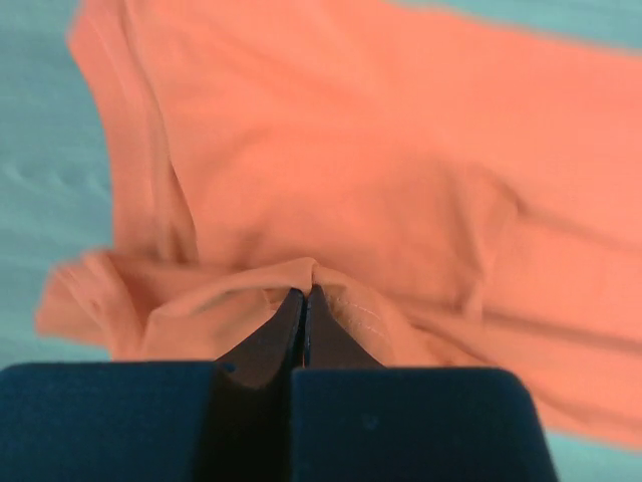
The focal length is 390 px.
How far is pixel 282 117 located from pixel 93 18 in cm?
11.9

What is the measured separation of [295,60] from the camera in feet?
0.69

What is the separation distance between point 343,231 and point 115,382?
0.576 ft

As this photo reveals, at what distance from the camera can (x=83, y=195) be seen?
8.99 inches

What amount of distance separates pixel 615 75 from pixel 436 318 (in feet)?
0.52

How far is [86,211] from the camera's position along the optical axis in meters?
0.23

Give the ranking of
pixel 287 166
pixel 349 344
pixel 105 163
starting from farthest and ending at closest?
pixel 105 163 → pixel 287 166 → pixel 349 344

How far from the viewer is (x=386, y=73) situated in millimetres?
209

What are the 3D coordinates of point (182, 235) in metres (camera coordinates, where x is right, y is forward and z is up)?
(-0.077, 0.212, 0.006)

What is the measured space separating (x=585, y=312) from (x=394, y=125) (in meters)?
0.15

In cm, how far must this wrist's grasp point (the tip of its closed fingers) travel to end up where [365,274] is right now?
6.4

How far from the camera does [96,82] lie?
217 millimetres

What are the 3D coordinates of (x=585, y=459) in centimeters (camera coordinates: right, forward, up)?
(16.2, 24.0, -13.2)

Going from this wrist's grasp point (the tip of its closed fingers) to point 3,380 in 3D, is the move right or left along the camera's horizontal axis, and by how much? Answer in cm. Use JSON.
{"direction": "left", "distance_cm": 2.1}

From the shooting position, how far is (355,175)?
0.669ft

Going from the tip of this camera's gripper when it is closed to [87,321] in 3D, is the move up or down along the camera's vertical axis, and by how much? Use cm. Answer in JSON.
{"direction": "down", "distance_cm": 2.3}

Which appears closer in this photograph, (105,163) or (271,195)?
(271,195)

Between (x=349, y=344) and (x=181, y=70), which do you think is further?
(x=181, y=70)

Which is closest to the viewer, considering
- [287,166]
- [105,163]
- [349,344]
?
[349,344]

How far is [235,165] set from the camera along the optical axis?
20.7 centimetres

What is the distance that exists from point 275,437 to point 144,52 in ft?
0.74

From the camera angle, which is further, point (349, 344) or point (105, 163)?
point (105, 163)

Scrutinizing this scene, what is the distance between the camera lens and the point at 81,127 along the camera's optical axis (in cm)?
22.2

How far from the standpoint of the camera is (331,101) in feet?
0.70

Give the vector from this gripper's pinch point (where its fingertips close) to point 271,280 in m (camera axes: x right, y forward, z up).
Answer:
(-0.016, 0.021, 0.004)

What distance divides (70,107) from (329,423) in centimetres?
25.5

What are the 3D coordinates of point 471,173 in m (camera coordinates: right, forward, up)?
(0.081, 0.215, 0.040)
